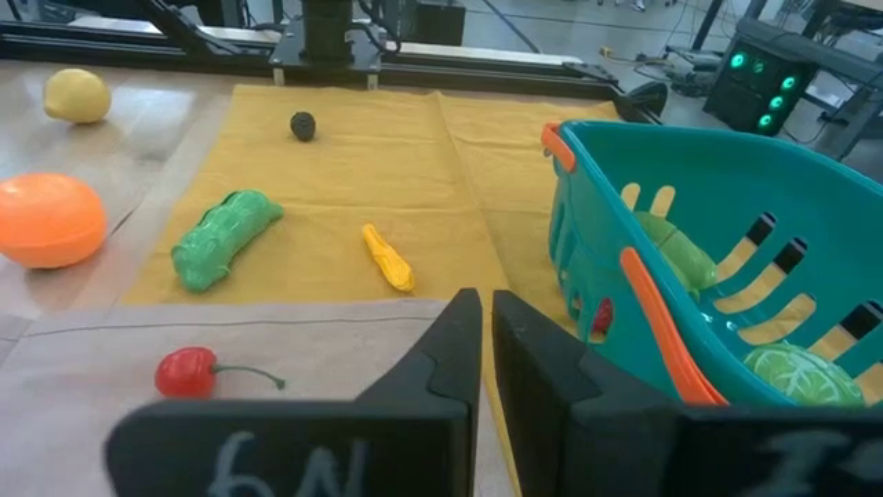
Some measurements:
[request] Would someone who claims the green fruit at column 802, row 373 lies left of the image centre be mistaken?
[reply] yes
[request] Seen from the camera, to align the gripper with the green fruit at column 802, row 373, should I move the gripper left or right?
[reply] right
